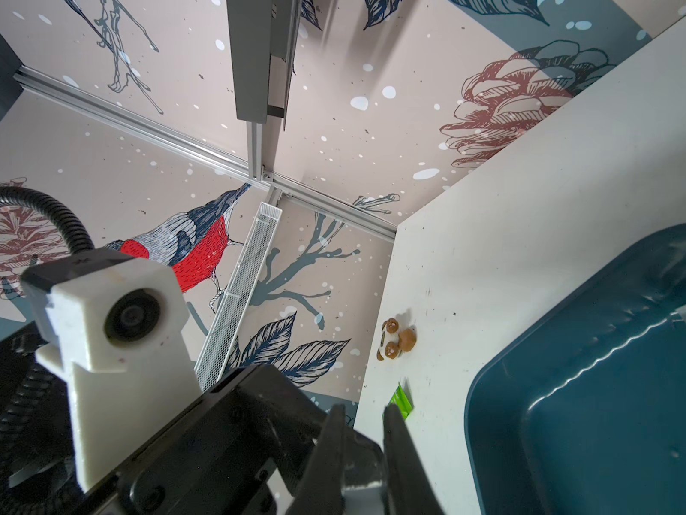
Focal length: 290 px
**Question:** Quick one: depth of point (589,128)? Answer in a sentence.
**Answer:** Seen from the camera, point (589,128) lies at a depth of 12.1 in.

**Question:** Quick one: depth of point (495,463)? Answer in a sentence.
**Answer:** Seen from the camera, point (495,463) lies at a depth of 9.9 in.

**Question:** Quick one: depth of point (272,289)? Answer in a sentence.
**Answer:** Seen from the camera, point (272,289) lies at a depth of 30.4 in.

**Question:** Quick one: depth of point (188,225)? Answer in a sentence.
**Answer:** Seen from the camera, point (188,225) lies at a depth of 29.5 in.

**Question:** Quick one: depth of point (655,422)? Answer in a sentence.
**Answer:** Seen from the camera, point (655,422) lies at a depth of 7.3 in.

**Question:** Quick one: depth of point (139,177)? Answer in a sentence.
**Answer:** Seen from the camera, point (139,177) lies at a depth of 29.1 in.

